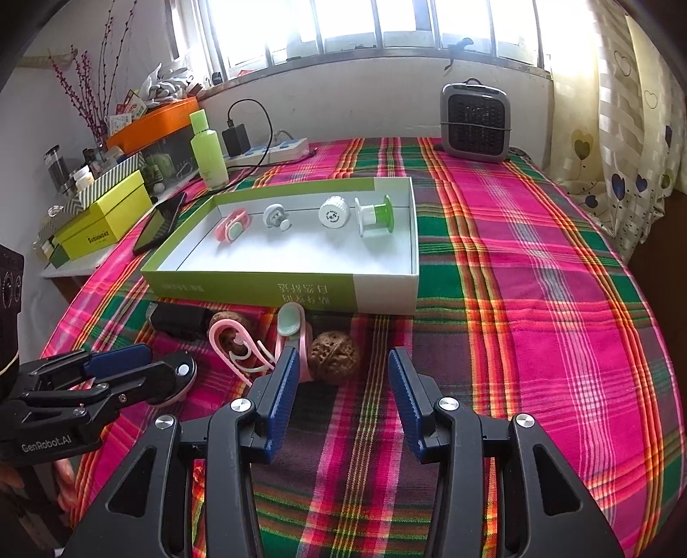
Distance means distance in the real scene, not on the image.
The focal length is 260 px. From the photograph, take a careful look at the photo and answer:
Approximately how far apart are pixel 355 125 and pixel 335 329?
58.6cm

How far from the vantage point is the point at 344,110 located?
0.55 meters

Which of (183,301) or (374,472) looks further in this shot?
(183,301)

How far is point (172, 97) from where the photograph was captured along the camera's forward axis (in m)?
0.41

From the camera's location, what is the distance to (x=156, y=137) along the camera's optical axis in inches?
17.46

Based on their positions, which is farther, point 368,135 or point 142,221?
point 368,135

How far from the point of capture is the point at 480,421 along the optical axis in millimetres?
66

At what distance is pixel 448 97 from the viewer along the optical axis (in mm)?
309

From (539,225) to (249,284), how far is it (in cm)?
28.9

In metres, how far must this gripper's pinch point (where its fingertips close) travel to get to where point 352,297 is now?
0.05

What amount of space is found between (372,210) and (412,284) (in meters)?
0.11

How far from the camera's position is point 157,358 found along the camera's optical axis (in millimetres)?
172

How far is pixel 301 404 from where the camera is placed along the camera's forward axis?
0.14 metres

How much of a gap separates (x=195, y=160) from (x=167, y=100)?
21.7cm

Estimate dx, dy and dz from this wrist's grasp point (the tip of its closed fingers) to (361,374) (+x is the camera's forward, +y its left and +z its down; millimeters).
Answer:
(17, -11, 13)

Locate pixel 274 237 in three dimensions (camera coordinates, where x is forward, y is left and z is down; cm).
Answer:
(26.0, 6.8, -5.2)

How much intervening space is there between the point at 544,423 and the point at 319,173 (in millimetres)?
400

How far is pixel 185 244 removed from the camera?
0.26 metres

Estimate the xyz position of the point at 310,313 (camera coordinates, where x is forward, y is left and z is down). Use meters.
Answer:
(0.181, 0.021, 0.018)

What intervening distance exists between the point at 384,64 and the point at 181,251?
0.58 meters

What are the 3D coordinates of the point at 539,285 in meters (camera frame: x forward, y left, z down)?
(0.167, -0.157, -0.002)

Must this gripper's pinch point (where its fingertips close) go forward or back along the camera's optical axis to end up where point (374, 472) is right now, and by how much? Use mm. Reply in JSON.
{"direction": "back", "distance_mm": 24}

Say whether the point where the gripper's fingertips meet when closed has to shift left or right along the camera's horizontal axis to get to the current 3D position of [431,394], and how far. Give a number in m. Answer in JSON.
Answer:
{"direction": "right", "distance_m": 0.031}

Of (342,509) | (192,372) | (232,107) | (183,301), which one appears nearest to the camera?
(342,509)

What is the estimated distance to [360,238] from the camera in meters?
0.24

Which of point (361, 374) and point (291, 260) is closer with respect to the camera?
point (361, 374)

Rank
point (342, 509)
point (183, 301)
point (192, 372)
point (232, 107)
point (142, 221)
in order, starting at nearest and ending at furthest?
point (342, 509)
point (192, 372)
point (183, 301)
point (142, 221)
point (232, 107)
